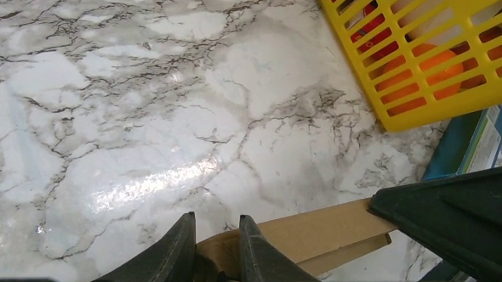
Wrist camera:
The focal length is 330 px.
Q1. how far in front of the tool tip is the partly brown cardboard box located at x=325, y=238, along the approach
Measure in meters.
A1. 0.006

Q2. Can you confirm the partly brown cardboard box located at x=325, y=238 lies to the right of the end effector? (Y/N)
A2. Y

